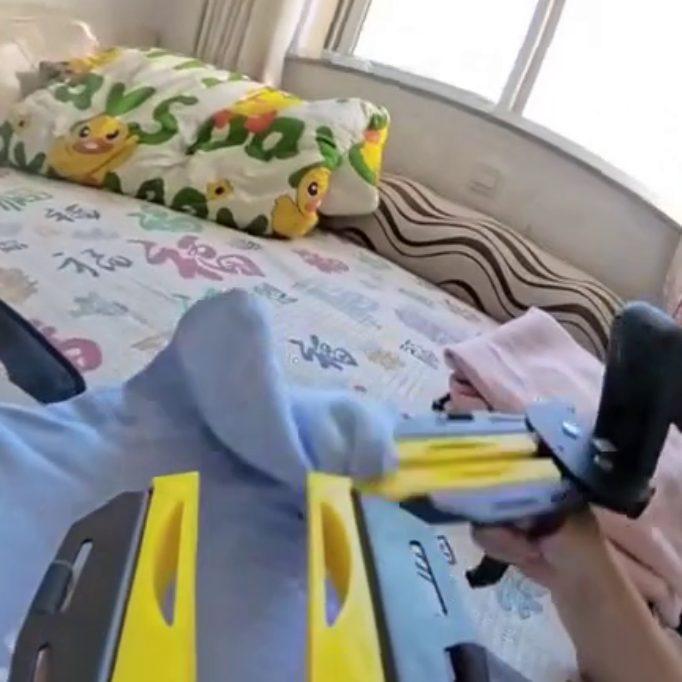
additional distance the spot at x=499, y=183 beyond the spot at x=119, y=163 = 0.59 m.
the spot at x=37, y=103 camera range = 1.15 m.
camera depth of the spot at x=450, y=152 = 1.81 m.
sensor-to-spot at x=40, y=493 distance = 0.29 m.
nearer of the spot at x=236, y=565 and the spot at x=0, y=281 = The spot at x=236, y=565.
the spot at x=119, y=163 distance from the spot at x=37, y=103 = 0.42 m.
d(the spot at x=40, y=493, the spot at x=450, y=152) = 1.91 m.
